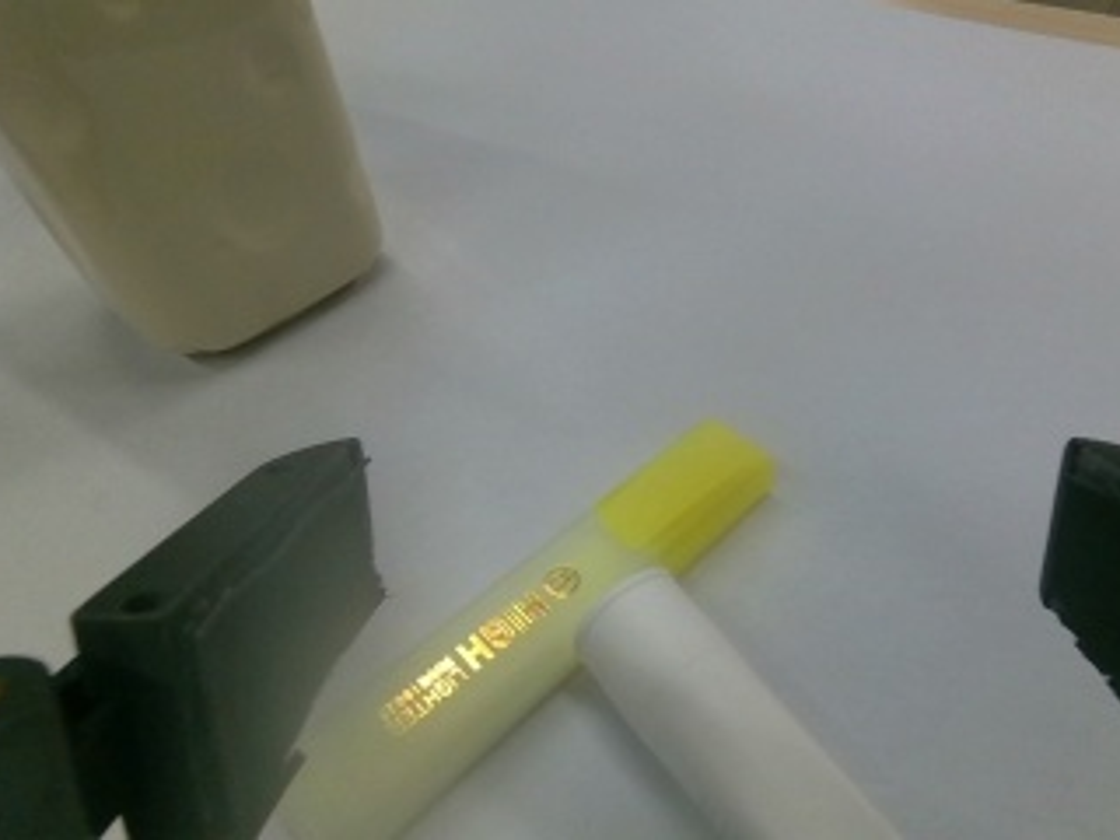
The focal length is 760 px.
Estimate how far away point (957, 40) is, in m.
0.364
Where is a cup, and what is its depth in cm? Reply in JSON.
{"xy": [152, 110], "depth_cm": 18.1}
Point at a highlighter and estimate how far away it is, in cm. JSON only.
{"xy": [397, 743], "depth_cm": 13.5}
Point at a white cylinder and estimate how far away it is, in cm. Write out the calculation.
Location: (698, 708)
Endpoints: (680, 782), (775, 698)
Span in the image = sqrt((775 - 680)^2 + (782 - 698)^2) = 127 px
True span ≈ 2.2 cm
Distance from the camera = focal length * true span / span in the image = 760 * 2.2 / 127 = 13.2 cm
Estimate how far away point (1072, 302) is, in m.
0.229
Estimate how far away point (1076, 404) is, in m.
0.201
